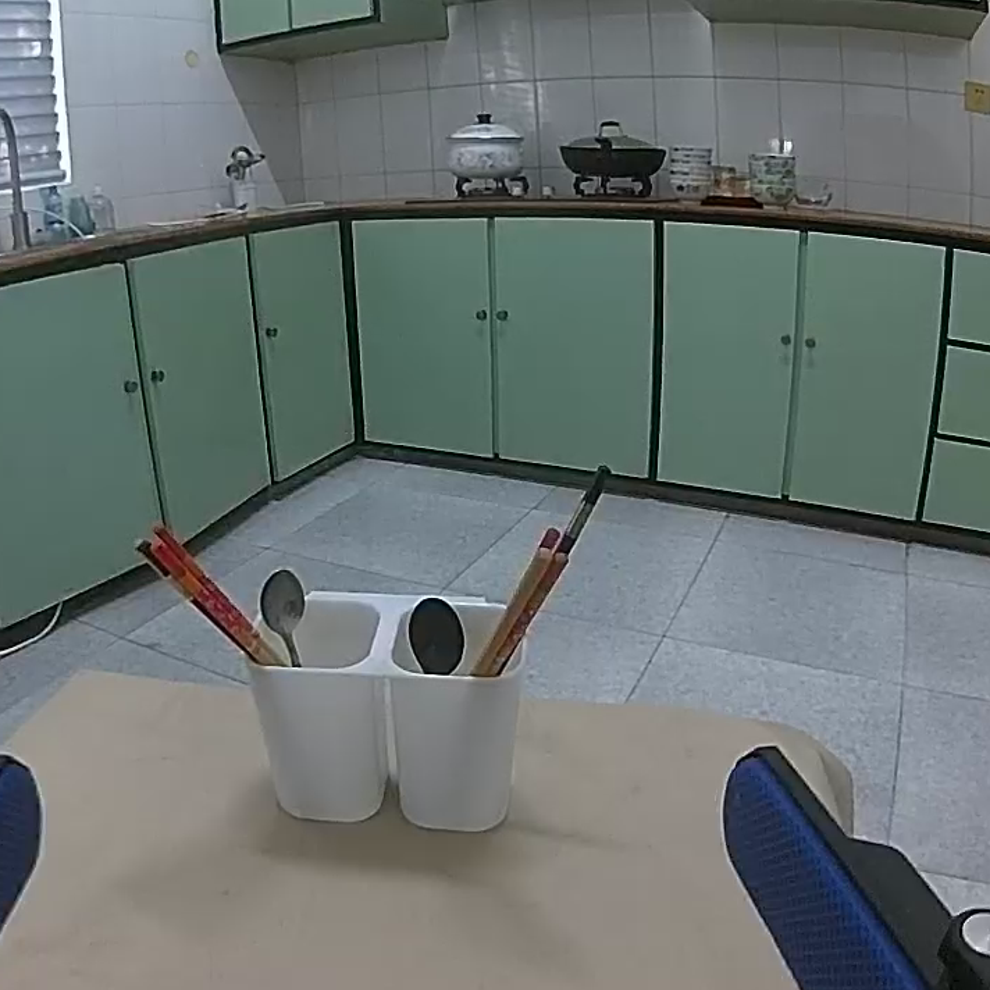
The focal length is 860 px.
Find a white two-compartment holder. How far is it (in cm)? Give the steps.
Location: (362, 718)
Edge pixels: (257, 699), (516, 718)
Span in pixels = √((516 - 257)² + (718 - 699)²) = 260 px
Real span ≈ 13.9 cm
Distance = focal length · real span / span in pixels = 860 · 13.9 / 260 = 46.0 cm
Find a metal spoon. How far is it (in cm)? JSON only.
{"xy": [284, 593], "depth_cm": 48.7}
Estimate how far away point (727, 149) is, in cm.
223.7
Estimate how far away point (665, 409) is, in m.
2.12
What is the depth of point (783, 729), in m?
0.54
